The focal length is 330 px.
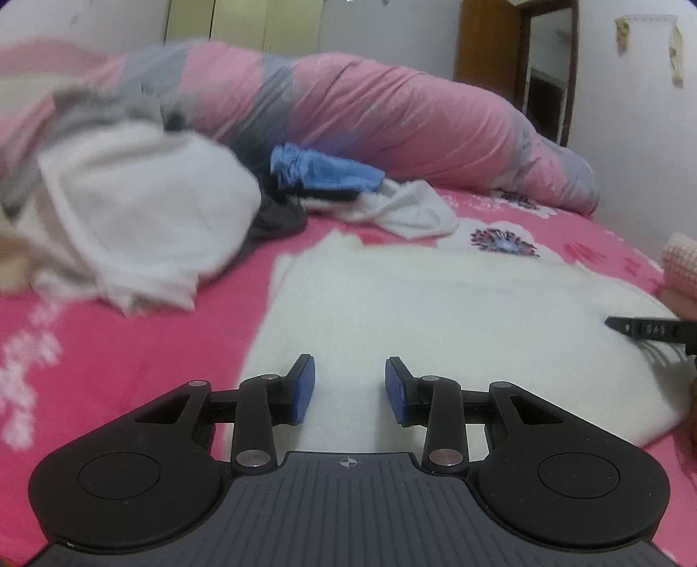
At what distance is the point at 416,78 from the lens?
1.883 feet

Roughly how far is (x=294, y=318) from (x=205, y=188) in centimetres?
22.7

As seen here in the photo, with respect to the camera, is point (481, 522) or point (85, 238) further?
point (85, 238)

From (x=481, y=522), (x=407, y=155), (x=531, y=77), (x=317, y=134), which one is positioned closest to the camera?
(x=481, y=522)

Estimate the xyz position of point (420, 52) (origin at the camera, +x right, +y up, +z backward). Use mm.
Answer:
(538, 1776, -1972)

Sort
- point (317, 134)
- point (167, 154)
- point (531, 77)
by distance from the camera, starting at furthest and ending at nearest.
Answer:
point (531, 77) > point (317, 134) > point (167, 154)

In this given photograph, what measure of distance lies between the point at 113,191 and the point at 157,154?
8.3cm

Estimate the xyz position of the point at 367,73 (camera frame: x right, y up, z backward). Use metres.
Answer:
(0.036, 0.425, -0.550)

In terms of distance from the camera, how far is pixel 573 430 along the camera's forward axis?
61 mm

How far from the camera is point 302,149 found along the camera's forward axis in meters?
0.585

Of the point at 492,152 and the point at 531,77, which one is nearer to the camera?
the point at 492,152

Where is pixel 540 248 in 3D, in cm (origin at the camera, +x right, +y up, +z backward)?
(33.6, 6.9, -50.3)

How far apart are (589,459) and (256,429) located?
0.258ft

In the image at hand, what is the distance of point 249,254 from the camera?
0.358m

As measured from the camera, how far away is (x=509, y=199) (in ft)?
2.595

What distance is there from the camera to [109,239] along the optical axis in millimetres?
248

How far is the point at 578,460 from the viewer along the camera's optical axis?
51 millimetres

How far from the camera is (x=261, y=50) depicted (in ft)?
5.210

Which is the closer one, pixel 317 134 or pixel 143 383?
pixel 143 383

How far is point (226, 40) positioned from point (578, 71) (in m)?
2.241

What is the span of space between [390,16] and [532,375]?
8.815 ft

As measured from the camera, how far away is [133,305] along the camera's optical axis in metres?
0.234

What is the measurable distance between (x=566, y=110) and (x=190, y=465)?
245.0 cm
